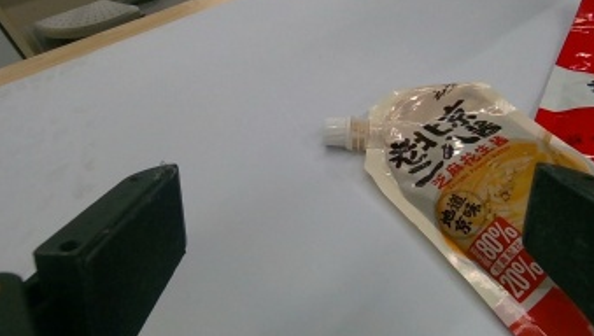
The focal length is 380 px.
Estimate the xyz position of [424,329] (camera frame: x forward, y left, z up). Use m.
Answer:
(0.159, -0.054, -0.068)

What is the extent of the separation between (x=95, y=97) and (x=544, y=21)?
0.377m

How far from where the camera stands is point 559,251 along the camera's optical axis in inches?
3.26

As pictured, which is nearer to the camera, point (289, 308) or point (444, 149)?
point (289, 308)

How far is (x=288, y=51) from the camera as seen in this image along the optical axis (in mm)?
323

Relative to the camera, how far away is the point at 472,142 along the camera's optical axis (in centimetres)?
20.0

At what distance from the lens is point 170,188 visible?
0.292ft

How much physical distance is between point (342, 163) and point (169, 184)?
151 millimetres

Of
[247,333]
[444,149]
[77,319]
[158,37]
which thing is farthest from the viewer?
[158,37]

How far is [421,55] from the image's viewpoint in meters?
0.297

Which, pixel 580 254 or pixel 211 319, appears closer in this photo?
pixel 580 254

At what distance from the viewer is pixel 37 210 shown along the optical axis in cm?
23.3

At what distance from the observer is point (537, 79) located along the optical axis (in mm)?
258

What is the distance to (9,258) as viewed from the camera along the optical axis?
21.2 cm

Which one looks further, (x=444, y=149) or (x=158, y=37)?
(x=158, y=37)

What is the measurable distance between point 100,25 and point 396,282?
1.819m

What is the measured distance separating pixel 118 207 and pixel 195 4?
0.445 m

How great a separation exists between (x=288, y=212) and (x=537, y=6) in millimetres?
302

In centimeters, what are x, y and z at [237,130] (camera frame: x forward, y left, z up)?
(26.1, 4.0, 2.6)

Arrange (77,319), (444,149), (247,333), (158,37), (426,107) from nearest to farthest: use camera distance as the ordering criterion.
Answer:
(77,319) < (247,333) < (444,149) < (426,107) < (158,37)

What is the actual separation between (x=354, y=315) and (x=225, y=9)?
0.340 m

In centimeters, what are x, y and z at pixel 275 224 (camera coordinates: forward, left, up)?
(20.5, 1.1, -3.0)

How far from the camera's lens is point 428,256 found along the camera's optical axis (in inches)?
7.11
